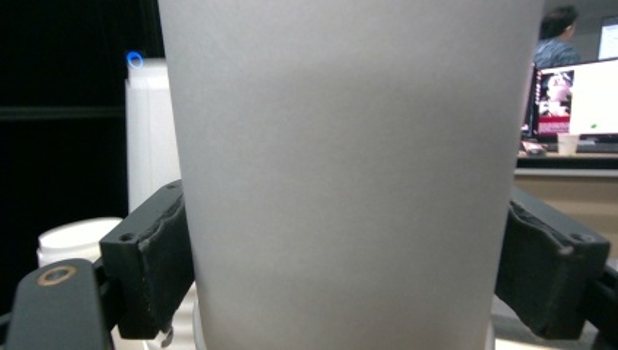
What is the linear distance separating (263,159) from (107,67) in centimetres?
151.3

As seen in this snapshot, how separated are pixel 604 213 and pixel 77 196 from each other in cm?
208.0

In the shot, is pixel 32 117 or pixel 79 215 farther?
pixel 79 215

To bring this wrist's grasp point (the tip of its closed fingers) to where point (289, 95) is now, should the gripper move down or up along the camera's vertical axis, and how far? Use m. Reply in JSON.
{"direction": "up", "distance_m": 0.018}

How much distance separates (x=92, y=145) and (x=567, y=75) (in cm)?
217.7

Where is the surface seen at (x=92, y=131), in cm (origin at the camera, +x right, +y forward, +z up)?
(-82.1, 119.9, 16.3)

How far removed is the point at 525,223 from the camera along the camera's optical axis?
0.226 ft

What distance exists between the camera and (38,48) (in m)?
1.038

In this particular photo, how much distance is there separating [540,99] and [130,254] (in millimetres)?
2058

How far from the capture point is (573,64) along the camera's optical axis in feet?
5.056

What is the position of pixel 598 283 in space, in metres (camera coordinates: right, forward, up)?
(0.056, 0.061, -0.021)

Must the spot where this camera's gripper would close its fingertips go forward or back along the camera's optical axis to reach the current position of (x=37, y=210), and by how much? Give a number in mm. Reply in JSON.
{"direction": "forward", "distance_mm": 933}

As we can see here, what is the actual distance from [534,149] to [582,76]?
1.756ft

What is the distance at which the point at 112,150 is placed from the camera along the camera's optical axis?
4.221 feet

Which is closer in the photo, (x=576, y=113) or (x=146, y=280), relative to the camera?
(x=146, y=280)

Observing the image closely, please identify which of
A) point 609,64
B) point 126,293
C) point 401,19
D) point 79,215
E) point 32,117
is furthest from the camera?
point 609,64

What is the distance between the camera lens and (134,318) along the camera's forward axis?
0.064 m

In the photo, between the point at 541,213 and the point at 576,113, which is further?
the point at 576,113

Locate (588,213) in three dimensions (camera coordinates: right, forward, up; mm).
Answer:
(1175, 1317, -163)

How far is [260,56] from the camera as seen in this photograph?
44 millimetres

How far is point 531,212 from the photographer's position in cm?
7.0

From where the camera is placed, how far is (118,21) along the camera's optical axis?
1317mm

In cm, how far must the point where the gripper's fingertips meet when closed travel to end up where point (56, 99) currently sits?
133.2

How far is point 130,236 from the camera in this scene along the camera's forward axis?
0.063 meters

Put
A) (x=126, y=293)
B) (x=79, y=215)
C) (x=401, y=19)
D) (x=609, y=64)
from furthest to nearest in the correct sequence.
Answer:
(x=609, y=64) > (x=79, y=215) > (x=126, y=293) > (x=401, y=19)

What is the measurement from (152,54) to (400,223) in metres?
1.608

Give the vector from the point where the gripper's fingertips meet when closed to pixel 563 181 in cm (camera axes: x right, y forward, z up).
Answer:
(106.9, 121.2, -2.2)
